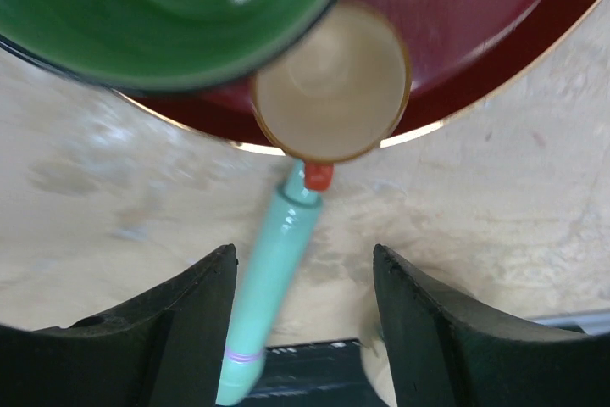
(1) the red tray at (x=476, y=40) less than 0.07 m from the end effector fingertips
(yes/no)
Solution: no
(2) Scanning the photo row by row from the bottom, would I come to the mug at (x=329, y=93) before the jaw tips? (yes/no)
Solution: no
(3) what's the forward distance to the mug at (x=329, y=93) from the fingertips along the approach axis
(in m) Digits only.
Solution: 0.051
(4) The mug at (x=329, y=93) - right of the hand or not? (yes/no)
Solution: yes
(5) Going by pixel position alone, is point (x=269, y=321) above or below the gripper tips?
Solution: below
